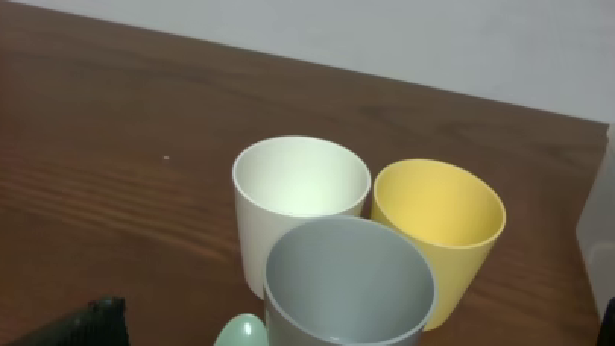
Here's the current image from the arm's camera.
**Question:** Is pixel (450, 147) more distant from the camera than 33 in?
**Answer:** No

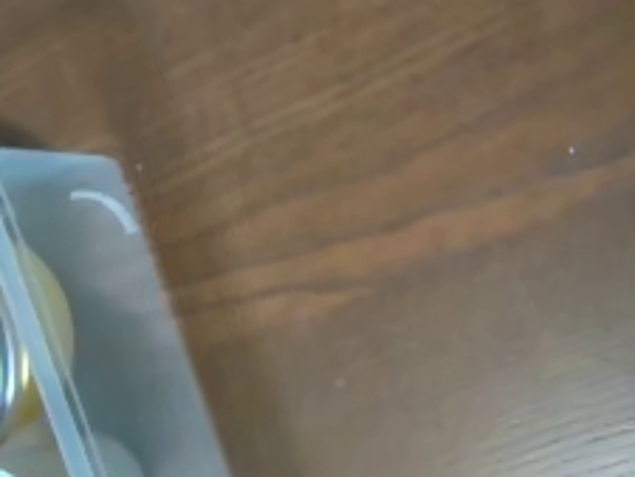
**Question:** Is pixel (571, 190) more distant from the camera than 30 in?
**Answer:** No

